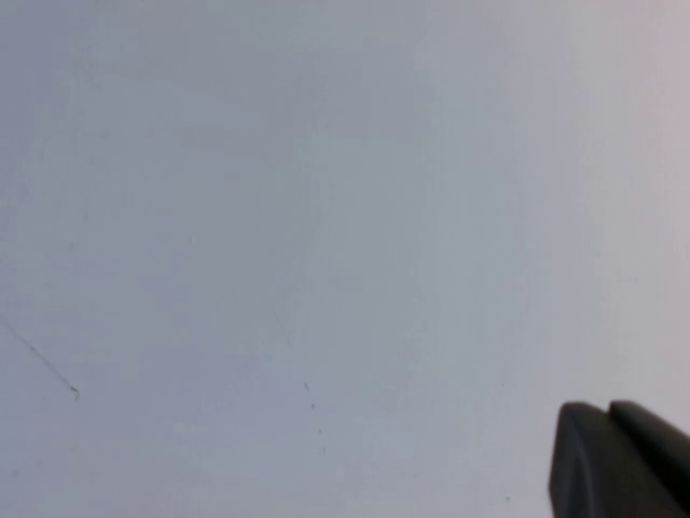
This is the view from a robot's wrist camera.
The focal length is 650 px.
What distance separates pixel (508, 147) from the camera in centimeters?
53.1

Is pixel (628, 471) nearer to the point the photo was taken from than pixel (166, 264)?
yes

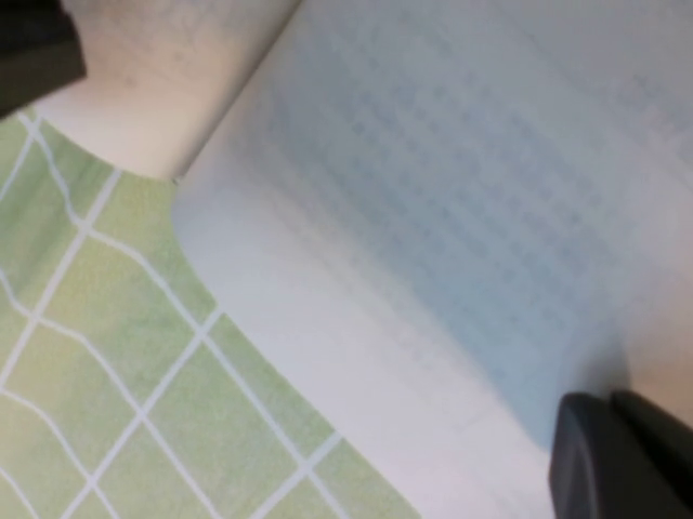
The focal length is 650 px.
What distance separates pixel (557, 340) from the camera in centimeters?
11.6

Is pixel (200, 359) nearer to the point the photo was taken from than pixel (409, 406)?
no

